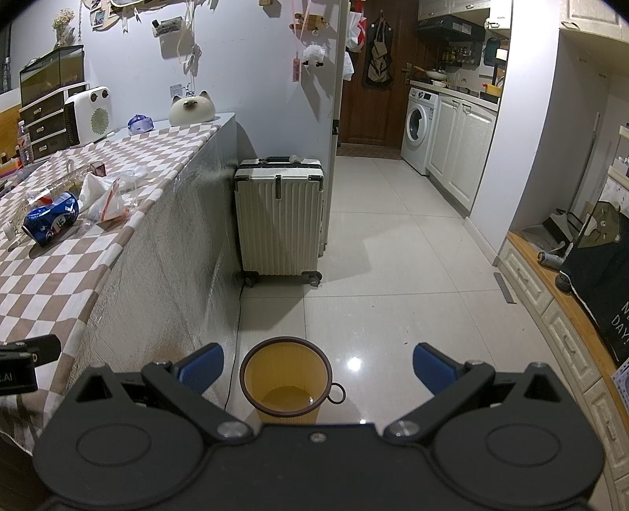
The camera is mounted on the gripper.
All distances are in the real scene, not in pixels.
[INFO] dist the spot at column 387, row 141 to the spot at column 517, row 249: 227 cm
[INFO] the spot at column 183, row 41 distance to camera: 80 cm
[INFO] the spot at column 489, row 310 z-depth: 131 cm
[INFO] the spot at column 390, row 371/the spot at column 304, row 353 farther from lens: the spot at column 390, row 371
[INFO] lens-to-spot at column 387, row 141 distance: 313 cm
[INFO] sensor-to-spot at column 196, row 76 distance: 92 cm
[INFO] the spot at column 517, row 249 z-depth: 138 cm
